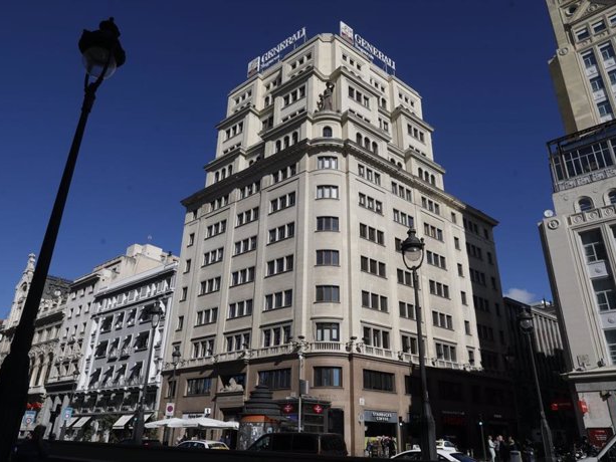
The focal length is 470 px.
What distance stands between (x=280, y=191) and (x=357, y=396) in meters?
20.5

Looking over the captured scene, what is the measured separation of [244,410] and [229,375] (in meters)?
18.6

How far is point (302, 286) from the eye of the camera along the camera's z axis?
128ft

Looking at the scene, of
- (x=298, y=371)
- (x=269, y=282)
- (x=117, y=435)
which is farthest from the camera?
(x=117, y=435)

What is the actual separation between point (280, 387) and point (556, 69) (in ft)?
164

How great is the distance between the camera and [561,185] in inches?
1604

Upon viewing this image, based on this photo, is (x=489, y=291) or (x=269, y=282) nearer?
(x=269, y=282)

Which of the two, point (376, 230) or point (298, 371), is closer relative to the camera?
point (298, 371)

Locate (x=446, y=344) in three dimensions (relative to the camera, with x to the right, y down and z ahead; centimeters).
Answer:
(1361, 1118, 4589)

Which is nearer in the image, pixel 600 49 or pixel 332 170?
pixel 332 170

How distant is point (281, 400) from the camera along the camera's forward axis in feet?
117

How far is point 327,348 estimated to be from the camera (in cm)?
3653

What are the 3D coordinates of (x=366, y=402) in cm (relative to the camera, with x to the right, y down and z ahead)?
(448, 1316, 3596)

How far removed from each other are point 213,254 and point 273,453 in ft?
149

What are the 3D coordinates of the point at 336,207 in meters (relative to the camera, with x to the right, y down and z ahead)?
(2.54, -2.13, 42.09)

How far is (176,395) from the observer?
4611 centimetres

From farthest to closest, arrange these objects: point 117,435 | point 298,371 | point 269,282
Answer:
point 117,435
point 269,282
point 298,371

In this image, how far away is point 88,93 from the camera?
6.98 meters

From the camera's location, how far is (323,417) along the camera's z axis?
3369 cm

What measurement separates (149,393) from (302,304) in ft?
73.0

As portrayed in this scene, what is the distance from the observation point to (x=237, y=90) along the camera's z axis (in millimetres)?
62373

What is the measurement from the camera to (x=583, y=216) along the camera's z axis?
3792 centimetres

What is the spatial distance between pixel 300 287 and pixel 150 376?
2224 centimetres
